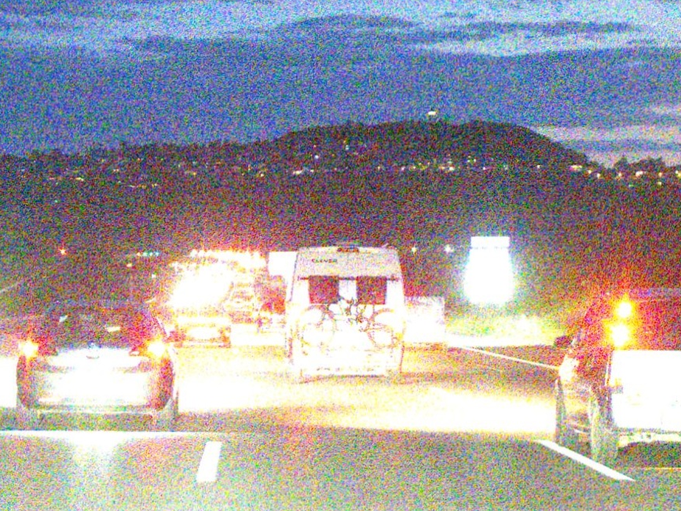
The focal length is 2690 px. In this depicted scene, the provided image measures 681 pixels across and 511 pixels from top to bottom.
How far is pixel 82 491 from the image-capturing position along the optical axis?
20.6 m

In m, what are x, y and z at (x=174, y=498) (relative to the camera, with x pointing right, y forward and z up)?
(-1.22, 19.78, -1.78)

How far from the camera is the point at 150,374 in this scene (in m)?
28.6

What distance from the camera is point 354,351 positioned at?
45.1m

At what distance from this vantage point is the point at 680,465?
24.5 metres

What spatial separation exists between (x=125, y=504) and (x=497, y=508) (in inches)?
106

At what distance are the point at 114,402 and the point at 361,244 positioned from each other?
1788cm

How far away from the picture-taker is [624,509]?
63.3 ft

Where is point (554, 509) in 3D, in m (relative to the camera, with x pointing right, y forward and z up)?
(1.54, 19.39, -1.81)

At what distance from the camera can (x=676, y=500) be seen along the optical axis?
66.0 feet

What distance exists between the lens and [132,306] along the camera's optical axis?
29238mm

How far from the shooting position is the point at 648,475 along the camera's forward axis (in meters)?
23.1

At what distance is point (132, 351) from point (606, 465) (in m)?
6.30

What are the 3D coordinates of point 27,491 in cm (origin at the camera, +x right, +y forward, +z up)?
(-238, 2038, -179)

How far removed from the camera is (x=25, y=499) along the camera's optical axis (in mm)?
19489
